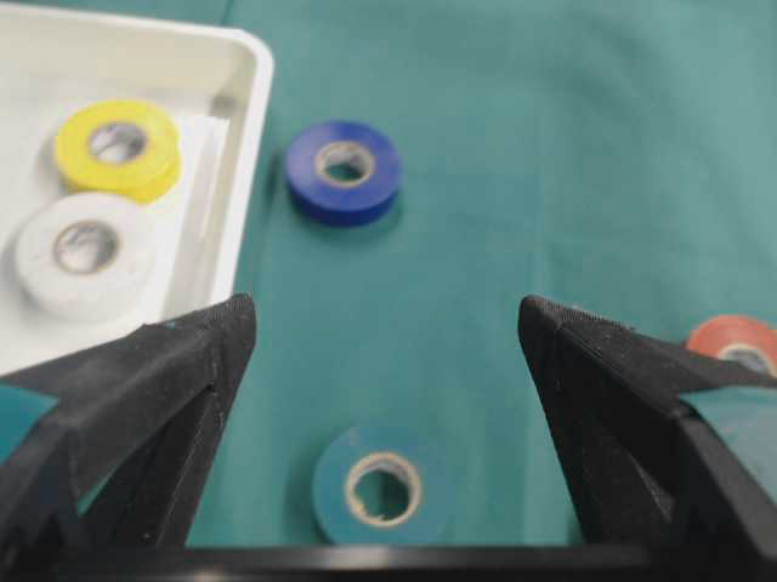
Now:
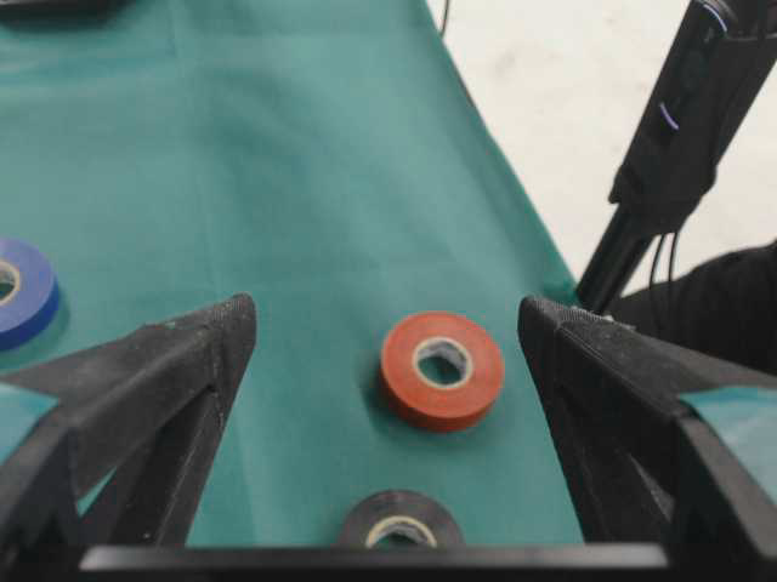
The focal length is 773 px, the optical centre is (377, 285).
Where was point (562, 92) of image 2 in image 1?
out of view
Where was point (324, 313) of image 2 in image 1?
[632, 284]
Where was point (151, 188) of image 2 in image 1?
[495, 114]
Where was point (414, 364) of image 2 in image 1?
hidden
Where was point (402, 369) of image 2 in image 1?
hidden
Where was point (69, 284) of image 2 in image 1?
[408, 184]
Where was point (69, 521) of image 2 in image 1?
on the gripper
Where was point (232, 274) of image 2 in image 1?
[553, 219]
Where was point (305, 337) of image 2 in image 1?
[609, 301]
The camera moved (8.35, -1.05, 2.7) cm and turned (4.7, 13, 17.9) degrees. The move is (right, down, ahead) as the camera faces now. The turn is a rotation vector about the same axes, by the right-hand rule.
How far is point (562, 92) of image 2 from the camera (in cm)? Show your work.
Same point in image 1: out of view, so can't triangulate
Depth by eye ≈ 220.5 cm
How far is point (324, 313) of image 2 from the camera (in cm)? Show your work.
Same point in image 1: (632, 284)
Lens distortion: small
With the camera's turn undone = (632, 284) rotated by (-4.7, -13, -17.9) degrees = (448, 297)
Disparity in x = 448 − 324 = 124 px
Pixels from centre = 448 − 377 = 71 px
Depth = (focal length × move right − pixels from centre × move ahead) ÷ disparity = (773 × 8.35 − 71 × 2.7) ÷ 124 = (6454.55 − 191.7) ÷ 124 = 6262.85 ÷ 124 = 50.5 cm
